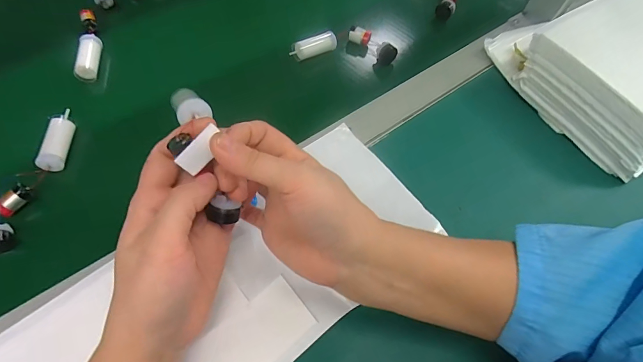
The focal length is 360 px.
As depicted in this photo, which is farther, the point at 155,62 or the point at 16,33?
the point at 16,33

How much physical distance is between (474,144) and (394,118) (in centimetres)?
11.1

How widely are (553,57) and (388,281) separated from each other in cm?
31.7

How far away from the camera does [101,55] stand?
0.407m

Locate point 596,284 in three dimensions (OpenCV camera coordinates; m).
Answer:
(0.169, 0.063, 0.221)

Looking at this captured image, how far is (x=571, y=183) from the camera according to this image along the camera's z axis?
38.7cm

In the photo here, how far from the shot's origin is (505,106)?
40.9 cm

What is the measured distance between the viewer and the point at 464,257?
222mm

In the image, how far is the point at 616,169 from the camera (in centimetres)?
36.5

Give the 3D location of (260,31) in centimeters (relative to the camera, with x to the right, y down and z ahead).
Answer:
(-9.4, -22.9, 55.2)

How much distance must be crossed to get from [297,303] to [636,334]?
204mm

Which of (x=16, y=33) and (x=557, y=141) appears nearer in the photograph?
(x=557, y=141)

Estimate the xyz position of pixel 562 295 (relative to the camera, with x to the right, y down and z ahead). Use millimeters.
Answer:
(147, 70, 219)

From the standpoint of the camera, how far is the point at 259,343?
25.3cm

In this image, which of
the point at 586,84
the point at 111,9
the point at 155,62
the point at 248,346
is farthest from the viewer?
the point at 155,62

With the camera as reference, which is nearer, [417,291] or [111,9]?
[417,291]

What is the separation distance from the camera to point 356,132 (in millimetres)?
375

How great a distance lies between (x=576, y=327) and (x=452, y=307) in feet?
0.238

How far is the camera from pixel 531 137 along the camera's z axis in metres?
0.401

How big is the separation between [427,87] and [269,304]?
303mm

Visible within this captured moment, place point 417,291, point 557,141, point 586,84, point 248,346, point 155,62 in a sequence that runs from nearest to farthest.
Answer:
point 417,291 → point 248,346 → point 586,84 → point 557,141 → point 155,62

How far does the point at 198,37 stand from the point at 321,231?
431 mm

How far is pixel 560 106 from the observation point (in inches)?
15.09
